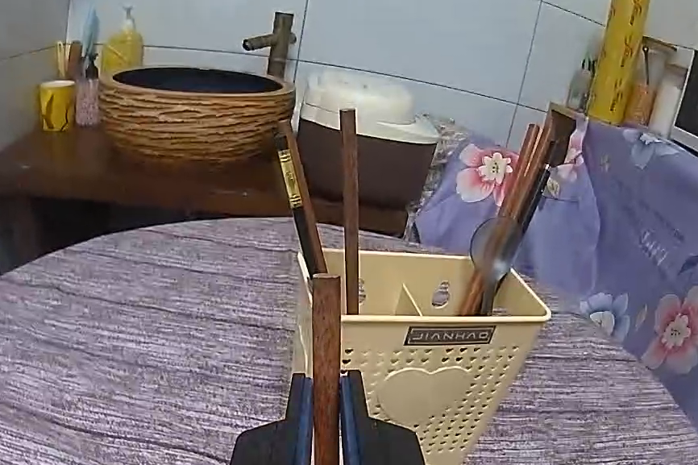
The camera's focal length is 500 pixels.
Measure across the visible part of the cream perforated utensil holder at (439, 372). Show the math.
True size ~ 11.0 cm
Opposite edges: (360, 305), (507, 389)
Size in pixels = sqrt((507 - 360)**2 + (389 - 305)**2) = 169 px
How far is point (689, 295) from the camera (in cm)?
67.6
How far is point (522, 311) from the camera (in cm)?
29.5
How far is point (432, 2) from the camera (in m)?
1.09
